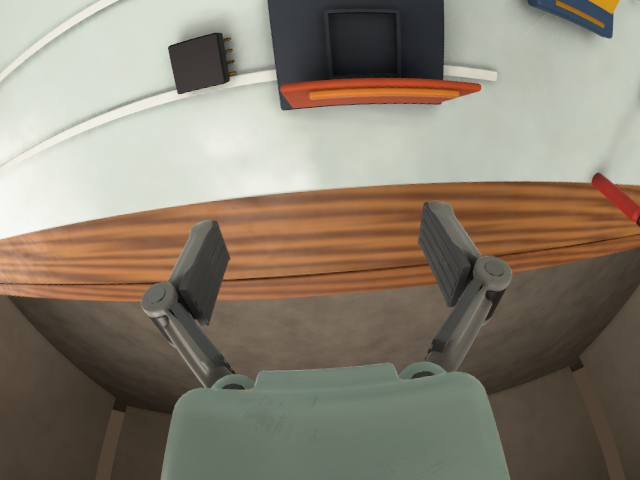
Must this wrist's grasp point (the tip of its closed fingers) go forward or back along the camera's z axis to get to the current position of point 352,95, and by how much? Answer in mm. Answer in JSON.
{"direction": "forward", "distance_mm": 26}

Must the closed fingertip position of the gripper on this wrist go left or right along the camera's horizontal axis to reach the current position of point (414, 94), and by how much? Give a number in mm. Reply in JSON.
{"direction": "right", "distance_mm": 59}

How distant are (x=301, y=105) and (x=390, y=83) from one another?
8.7cm

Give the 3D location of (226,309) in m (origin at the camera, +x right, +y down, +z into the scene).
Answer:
(-0.631, 0.469, 1.835)

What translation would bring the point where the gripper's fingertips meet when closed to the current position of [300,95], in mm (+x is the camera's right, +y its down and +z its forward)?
(-14, -91, 37)

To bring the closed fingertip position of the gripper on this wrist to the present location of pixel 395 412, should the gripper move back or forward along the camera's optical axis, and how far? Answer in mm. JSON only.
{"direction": "back", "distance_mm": 90}

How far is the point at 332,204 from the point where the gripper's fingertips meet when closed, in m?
0.238

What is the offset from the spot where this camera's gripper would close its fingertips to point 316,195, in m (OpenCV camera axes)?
(-0.005, -0.051, 0.225)

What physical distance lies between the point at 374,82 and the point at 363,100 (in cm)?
6.0

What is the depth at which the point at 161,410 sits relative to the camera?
360.2 cm

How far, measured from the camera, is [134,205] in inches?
12.78

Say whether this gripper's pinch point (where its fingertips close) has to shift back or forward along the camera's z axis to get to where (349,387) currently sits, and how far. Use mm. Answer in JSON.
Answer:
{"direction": "back", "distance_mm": 81}

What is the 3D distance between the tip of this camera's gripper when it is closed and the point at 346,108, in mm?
183

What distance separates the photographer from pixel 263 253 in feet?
1.375

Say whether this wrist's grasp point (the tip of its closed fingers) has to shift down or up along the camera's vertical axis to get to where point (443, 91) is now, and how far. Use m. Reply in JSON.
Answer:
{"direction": "up", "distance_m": 0.091}

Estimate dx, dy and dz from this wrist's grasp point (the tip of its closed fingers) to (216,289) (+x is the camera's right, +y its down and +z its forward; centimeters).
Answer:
(-4.7, 2.7, -1.5)

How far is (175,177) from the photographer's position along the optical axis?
1.000ft

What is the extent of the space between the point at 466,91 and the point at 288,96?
0.399ft

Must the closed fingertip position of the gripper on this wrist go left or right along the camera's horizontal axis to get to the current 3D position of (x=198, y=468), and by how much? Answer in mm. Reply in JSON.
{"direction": "left", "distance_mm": 24}

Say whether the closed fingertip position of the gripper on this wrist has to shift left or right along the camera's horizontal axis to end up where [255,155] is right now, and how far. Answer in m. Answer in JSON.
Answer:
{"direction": "left", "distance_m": 0.070}
